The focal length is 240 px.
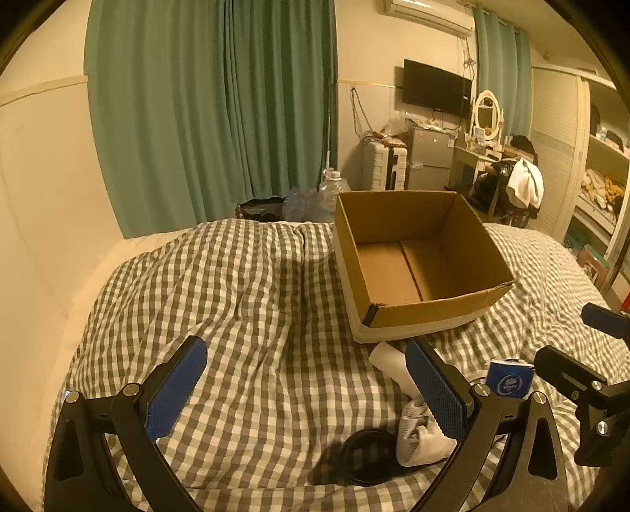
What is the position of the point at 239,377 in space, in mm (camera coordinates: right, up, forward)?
(-82, -132, 249)

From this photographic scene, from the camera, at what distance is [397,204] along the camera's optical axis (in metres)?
0.348

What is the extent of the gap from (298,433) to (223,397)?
0.091m

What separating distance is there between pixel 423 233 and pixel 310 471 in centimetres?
40.3

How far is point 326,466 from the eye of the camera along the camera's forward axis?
18.6 cm

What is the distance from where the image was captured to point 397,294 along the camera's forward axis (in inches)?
13.55

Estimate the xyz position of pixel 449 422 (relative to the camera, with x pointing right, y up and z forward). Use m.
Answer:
(0.049, -0.057, 0.062)

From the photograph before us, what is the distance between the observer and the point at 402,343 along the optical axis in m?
0.295

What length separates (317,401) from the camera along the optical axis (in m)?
0.246

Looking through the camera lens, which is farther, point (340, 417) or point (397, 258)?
point (397, 258)

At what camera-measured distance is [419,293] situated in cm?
34.4

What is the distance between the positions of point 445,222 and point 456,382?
1.262 ft

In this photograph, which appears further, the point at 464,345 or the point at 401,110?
the point at 401,110

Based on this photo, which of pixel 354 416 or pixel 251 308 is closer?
pixel 354 416

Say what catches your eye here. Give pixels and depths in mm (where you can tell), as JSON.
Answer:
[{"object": "black cable", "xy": [366, 456]}, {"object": "blue tissue pack", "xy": [508, 380]}, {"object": "empty cardboard box", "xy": [417, 255], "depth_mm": 394}]

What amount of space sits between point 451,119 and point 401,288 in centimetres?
199.6

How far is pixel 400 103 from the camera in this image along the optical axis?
1.551 metres

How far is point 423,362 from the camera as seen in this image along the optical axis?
0.089 metres
